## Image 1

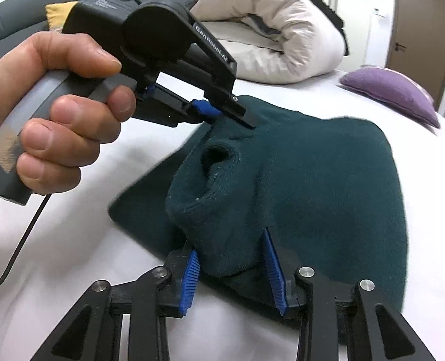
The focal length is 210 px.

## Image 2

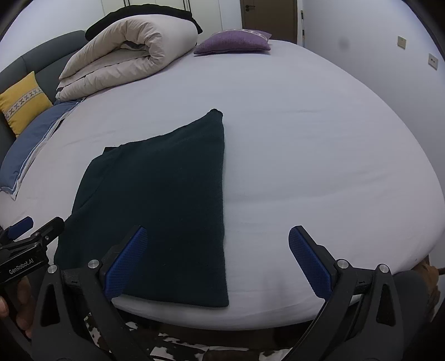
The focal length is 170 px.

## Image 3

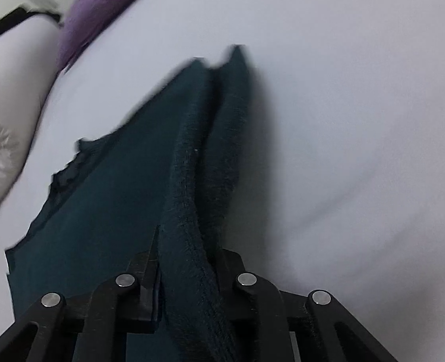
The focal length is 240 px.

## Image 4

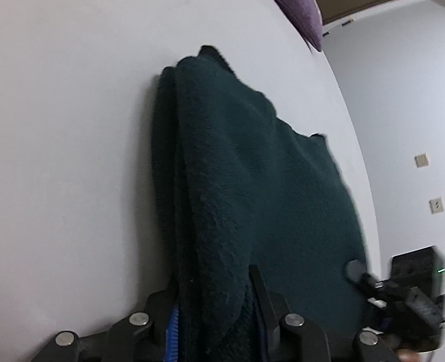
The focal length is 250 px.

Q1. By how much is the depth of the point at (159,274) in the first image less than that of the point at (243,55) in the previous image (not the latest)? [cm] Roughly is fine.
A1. 13 cm.

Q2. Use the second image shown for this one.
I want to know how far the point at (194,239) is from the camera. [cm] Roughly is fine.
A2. 21 cm.

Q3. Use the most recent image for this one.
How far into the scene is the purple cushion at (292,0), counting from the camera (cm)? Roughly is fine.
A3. 71 cm.

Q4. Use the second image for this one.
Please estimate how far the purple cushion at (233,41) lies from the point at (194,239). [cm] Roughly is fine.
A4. 102 cm.

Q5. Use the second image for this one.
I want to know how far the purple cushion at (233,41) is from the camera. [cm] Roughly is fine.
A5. 76 cm.

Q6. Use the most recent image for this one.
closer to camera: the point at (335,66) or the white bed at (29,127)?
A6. The white bed at (29,127).

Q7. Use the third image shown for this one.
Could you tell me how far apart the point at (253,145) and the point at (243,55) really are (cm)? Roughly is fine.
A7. 9 cm.

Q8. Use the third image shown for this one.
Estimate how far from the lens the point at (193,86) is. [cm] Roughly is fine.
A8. 23 cm.

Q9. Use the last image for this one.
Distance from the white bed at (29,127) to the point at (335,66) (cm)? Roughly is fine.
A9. 270 cm.

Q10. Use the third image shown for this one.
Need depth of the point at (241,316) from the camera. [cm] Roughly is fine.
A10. 7 cm.

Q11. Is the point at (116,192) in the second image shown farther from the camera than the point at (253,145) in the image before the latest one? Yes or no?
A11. Yes.

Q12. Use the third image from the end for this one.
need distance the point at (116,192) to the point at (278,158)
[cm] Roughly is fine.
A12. 30 cm.

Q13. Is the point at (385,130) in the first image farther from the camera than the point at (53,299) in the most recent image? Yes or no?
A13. Yes.

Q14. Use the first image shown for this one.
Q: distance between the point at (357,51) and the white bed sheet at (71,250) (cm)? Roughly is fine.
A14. 234 cm.

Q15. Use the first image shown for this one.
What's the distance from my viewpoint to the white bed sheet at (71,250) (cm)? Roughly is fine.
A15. 16 cm.

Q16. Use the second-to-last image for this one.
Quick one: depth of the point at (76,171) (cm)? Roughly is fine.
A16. 31 cm.

